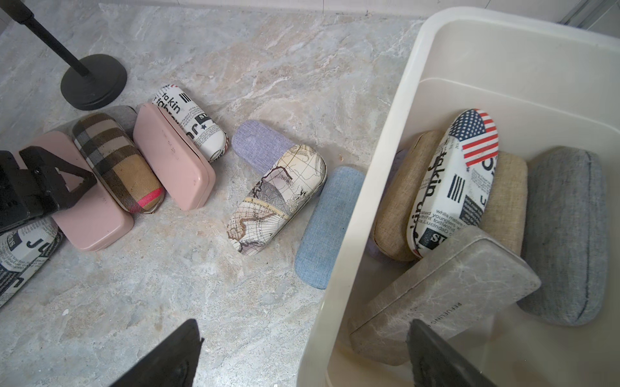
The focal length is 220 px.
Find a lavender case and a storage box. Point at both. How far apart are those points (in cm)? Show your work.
Lavender case: at (259, 141), depth ≈ 32.4 cm
Storage box: at (368, 187), depth ≈ 14.1 cm
Gap in the image plane ≈ 13.2 cm
Depth gap = 32.4 − 14.1 = 18.3 cm
Straight-line distance = √(gap in the image plane² + depth gap²) = √(13.2² + 18.3²) = 22.6 cm
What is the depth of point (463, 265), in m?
0.164
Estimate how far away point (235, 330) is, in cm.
28.2
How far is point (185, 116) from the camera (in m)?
0.340
